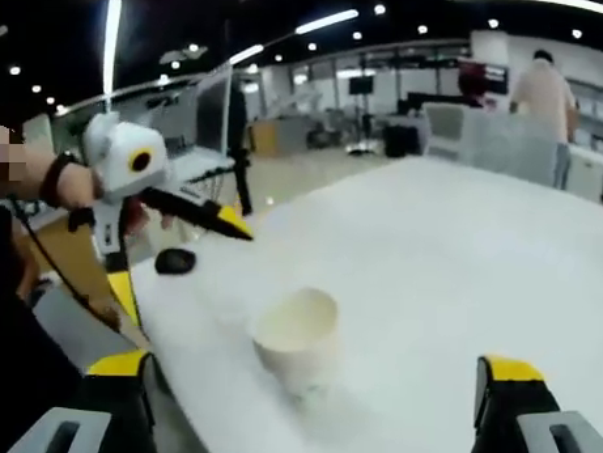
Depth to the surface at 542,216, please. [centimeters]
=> around 53.5 cm
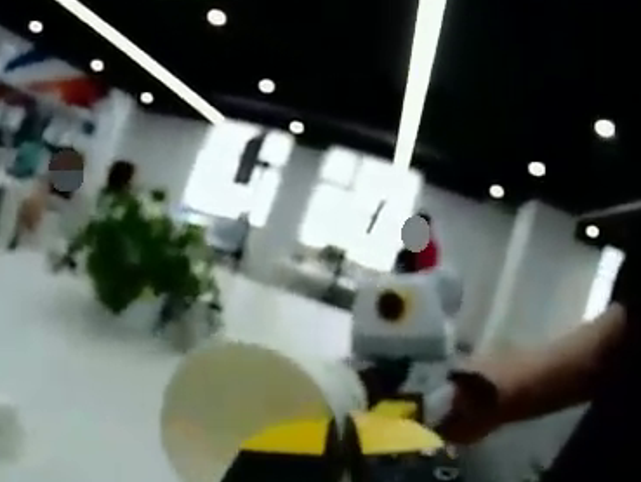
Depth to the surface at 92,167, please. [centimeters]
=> around 521.7 cm
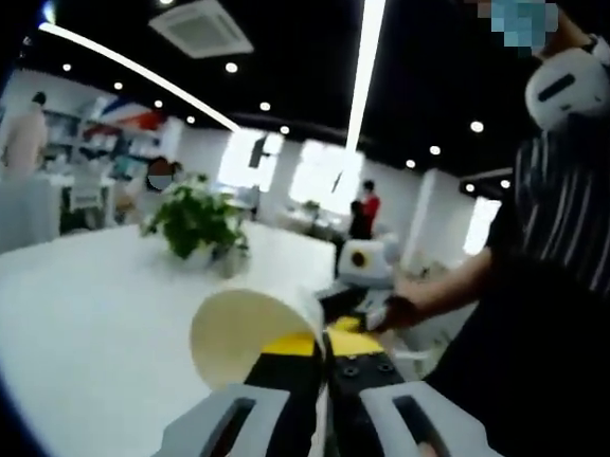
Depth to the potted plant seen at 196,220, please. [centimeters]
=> around 72.1 cm
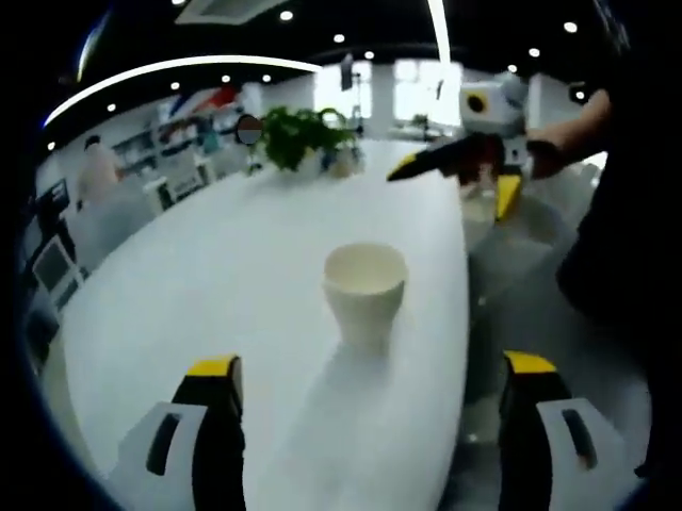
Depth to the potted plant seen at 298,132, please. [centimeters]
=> around 63.6 cm
